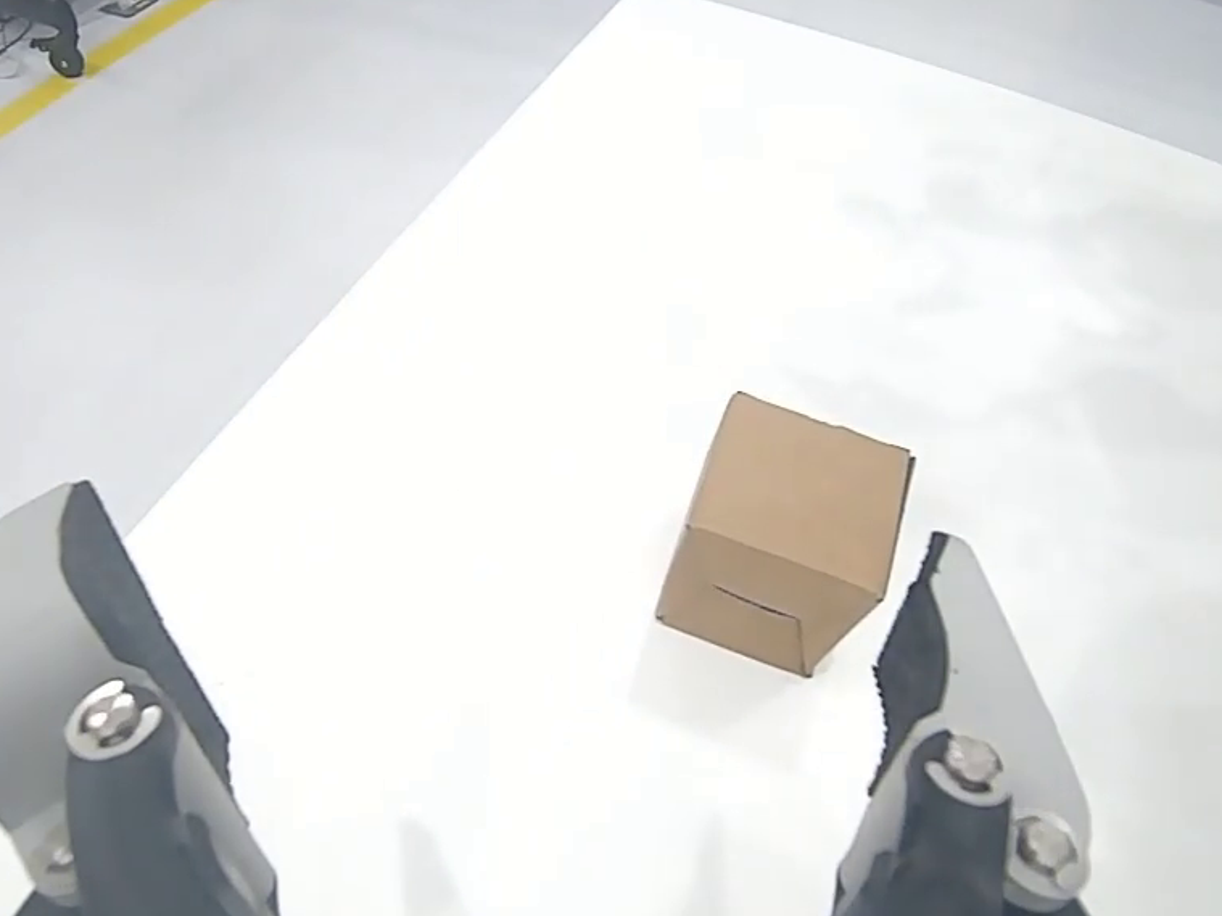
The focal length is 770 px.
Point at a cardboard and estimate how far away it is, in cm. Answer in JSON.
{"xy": [786, 549], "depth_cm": 30.3}
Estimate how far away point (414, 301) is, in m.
0.482
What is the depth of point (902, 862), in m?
0.075
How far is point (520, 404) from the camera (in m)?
0.442
